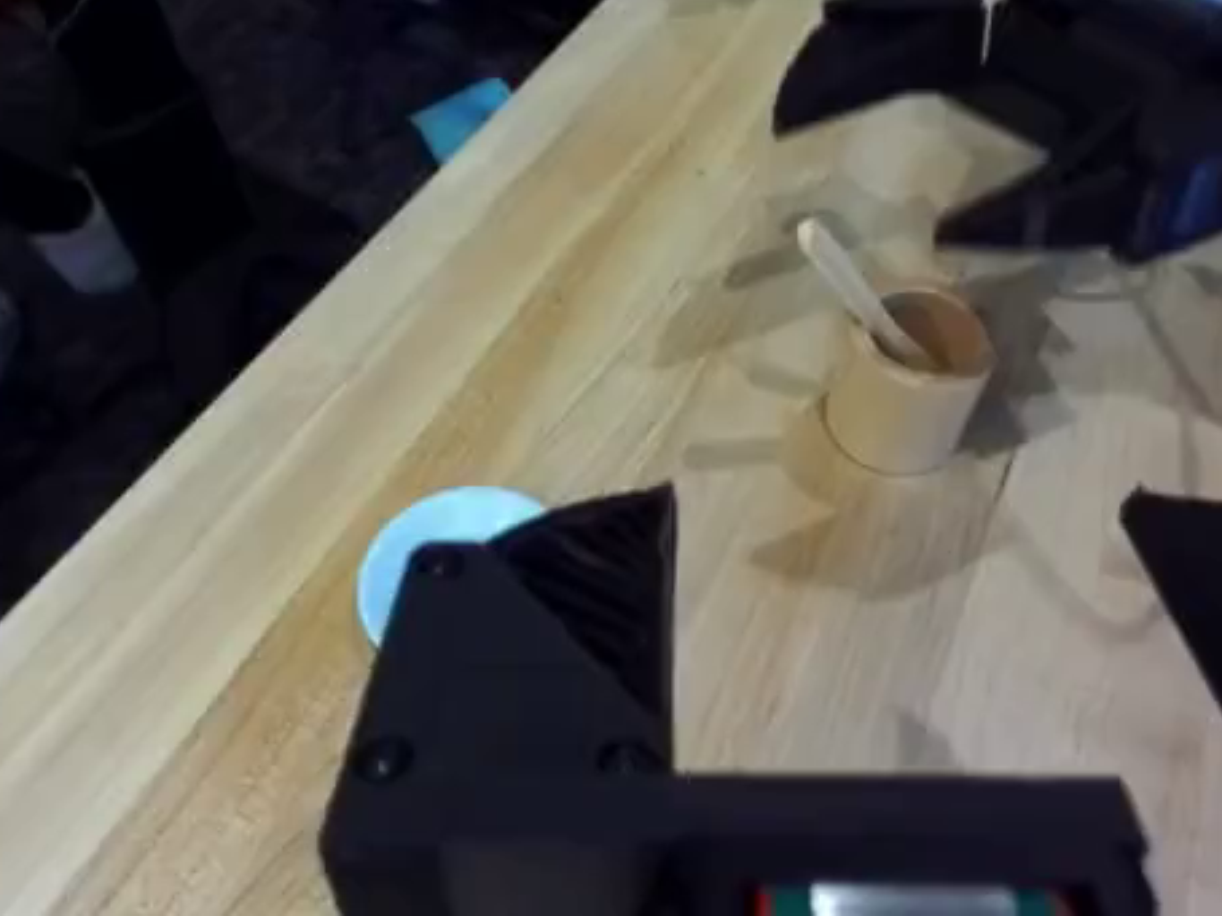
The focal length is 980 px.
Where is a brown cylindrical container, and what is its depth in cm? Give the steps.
Position in the image: (901, 404)
Edges: (869, 464), (947, 294)
Size in pixels = sqrt((947 - 869)^2 + (464 - 294)^2) = 187 px
Real size ≈ 7.6 cm
Distance from the camera = focal length * real size / size in pixels = 980 * 7.6 / 187 = 39.8 cm
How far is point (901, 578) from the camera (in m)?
0.381
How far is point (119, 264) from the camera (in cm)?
129.2
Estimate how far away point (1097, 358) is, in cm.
45.6
